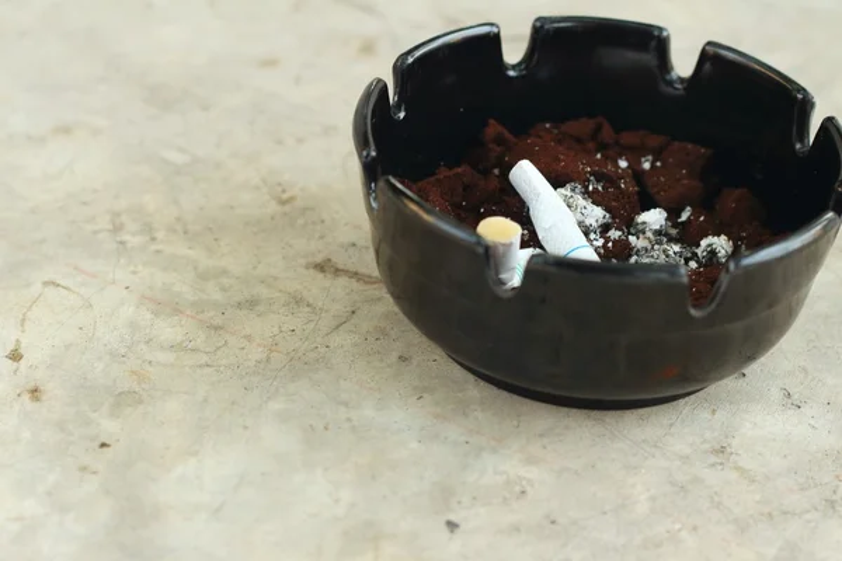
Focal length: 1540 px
viewer distance to the spot at pixel <209, 28> - 46 cm
viewer distance to the white cigarette paper seen at <550, 215> - 34 cm
viewer distance to the spot at pixel <650, 333> - 29 cm
viewer distance to the spot at pixel <191, 61> - 44 cm
viewer distance to the spot at pixel <417, 349> - 34 cm
distance between the spot at pixel <650, 333> and the white cigarette paper seen at <550, 215> - 5 cm
